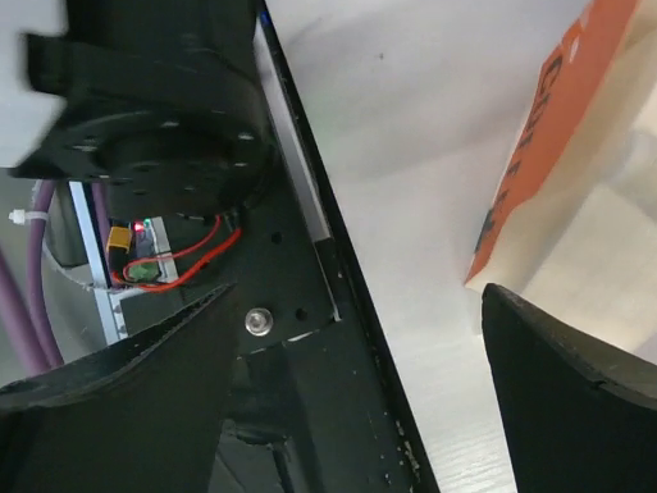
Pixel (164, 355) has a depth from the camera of 0.096 m.
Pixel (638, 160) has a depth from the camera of 0.144 m.
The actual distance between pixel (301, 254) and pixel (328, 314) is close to 0.033 m.
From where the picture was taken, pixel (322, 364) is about 0.254 m away.
